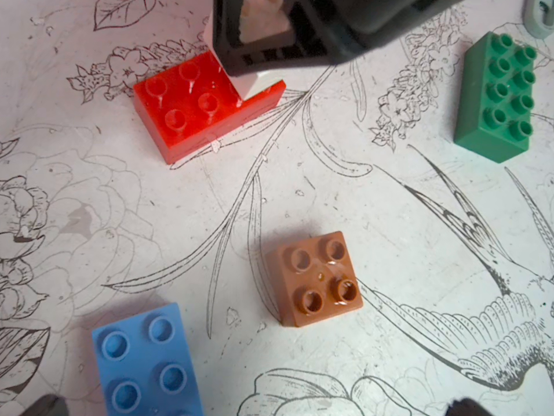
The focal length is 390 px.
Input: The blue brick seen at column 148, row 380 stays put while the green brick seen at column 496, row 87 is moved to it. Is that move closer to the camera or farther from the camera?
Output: closer
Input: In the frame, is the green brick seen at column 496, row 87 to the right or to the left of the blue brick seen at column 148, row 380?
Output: right
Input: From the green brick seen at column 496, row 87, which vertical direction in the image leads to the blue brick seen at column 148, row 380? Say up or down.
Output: down
